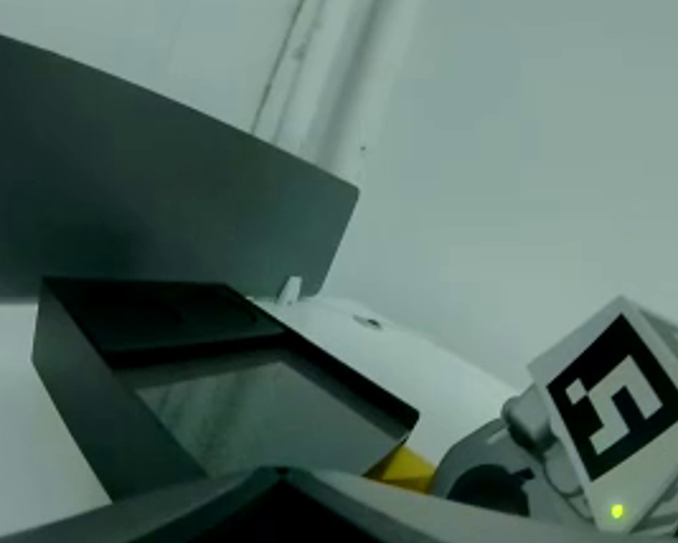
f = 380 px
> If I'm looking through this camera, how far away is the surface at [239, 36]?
about 54.7 cm
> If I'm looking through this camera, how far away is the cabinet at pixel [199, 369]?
about 25.7 cm
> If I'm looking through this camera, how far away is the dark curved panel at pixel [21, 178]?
about 26.8 cm
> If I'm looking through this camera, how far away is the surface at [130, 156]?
about 35.1 cm
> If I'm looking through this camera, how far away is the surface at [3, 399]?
about 20.3 cm
